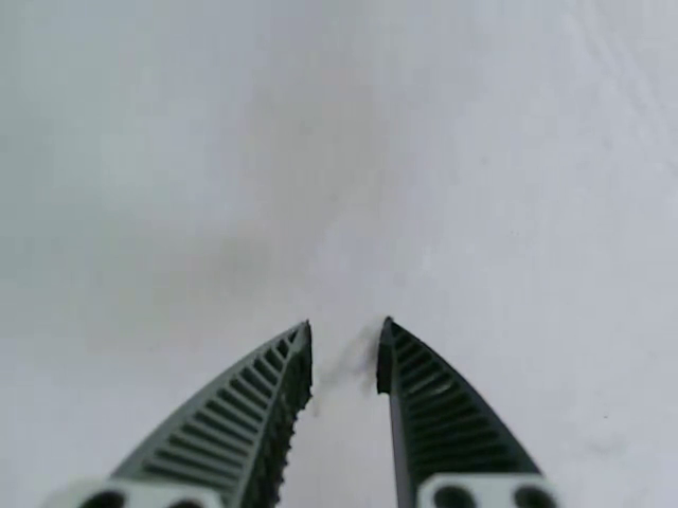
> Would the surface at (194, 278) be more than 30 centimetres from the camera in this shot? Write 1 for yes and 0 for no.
0
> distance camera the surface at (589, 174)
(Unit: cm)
roughly 16.0 centimetres
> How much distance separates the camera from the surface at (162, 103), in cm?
roughly 16.5 centimetres
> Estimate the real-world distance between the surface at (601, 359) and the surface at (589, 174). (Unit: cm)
roughly 6.2 centimetres
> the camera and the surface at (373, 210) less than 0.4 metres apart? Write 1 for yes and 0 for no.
1
